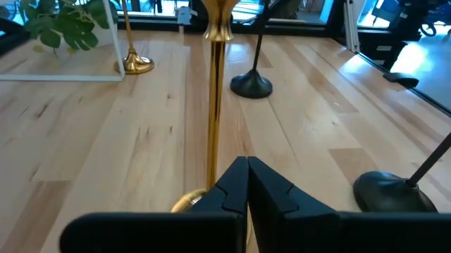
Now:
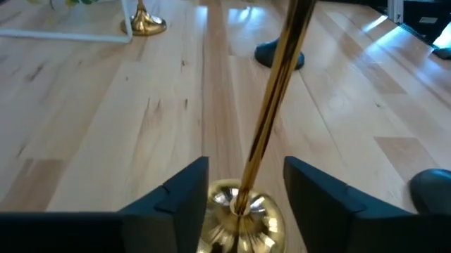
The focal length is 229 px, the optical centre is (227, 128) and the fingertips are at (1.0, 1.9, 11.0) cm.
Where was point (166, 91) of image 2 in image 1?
[154, 120]
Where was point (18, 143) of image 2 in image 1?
[30, 169]
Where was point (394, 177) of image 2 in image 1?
[341, 179]
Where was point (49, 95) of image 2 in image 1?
[54, 128]
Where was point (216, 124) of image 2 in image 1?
[196, 146]
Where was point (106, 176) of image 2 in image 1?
[104, 191]
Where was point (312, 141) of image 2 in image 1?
[276, 155]
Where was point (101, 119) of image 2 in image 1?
[99, 146]
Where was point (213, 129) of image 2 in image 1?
[193, 150]
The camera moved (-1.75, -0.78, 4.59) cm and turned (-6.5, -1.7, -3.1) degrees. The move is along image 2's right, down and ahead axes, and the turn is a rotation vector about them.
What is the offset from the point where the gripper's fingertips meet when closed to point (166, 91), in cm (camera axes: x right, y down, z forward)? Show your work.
Match in image 1: (154, 120)
Lens distortion: small
Without the rotation = (154, 120) rotated by (6.5, 1.7, 3.1) degrees = (162, 90)
Shift in x = 162 − 166 = -4 px, too small to triangulate
Estimated depth ≈ 24.6 cm
Right of the camera = (x − centre x) × depth / focal length = (166 − 227) × 24.6 / 229 = -6.6 cm
Down from the camera = (y − centre y) × depth / focal length = (91 − 128) × 24.6 / 229 = -4.0 cm
Offset = (right, down, depth) − fingertips = (-6.6, -4.0, 24.6) − (1.0, 1.9, 11.0) = (-7.6, -5.9, 13.6) cm
Between the fingers? no
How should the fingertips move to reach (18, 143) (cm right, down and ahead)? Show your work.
Match in image 1: (30, 169)
Lens distortion: small
Without the rotation = (30, 169) rotated by (6.5, 1.7, 3.1) degrees = (42, 132)
Shift in x = 42 − 18 = 24 px
Pixels from centre = 42 − 227 = -185 px
Depth = (focal length × move right − pixels from centre × move ahead) / shift = (229 × (-1.75) − (-185) × 4.59) / 24 = (-400.75 − (-849.15)) / 24 = 448.4 / 24 = 18.7 cm
Right of the camera ≈ -17.3 cm
Down from the camera ≈ 1.3 cm
Offset = (right, down, depth) − fingertips = (-17.3, 1.3, 18.7) − (1.0, 1.9, 11.0) = (-18.3, -0.6, 7.7) cm
Between the fingers? no
